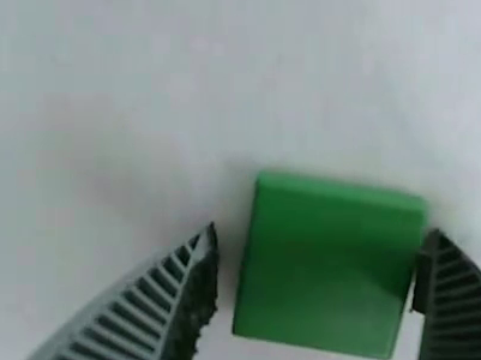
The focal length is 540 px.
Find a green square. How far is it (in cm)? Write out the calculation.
Location: (328, 263)
Opposite edges: (246, 251), (411, 278)
Apparent span = sqrt((411 - 246)^2 + (278 - 251)^2) = 167 px
Real span: about 3.8 cm
Distance from the camera = focal length * real span / apparent span = 540 * 3.8 / 167 = 12.3 cm
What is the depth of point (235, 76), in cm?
12.1
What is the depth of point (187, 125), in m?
0.125
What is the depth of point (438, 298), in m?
0.101
